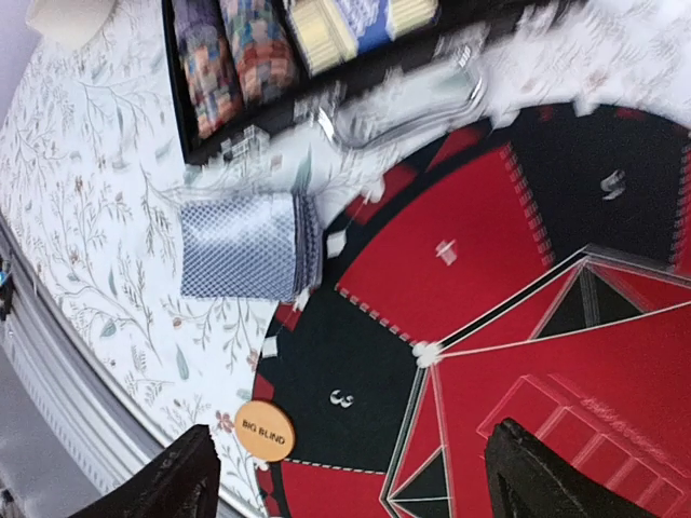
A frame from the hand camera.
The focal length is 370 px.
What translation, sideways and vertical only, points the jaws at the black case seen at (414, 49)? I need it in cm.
Right: 3.9 cm; up: 11.6 cm.
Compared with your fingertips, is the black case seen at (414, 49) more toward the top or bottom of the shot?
Top.
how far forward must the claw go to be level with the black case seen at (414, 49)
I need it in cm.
16.1 cm.
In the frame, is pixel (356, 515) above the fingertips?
No.
